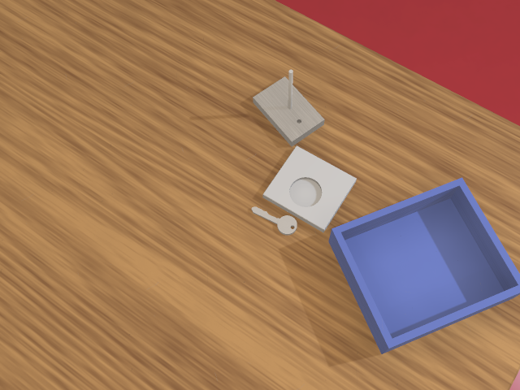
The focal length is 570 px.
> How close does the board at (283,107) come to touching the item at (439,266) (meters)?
0.111 m
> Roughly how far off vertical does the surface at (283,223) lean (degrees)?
90°
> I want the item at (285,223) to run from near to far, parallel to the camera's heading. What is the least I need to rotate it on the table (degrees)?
67°
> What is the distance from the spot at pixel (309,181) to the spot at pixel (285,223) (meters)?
0.051 m
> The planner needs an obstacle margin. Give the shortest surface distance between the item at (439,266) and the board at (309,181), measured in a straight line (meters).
0.010 m
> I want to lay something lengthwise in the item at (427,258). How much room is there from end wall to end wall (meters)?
0.123 m
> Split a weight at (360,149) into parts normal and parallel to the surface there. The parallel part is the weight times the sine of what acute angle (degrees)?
0°
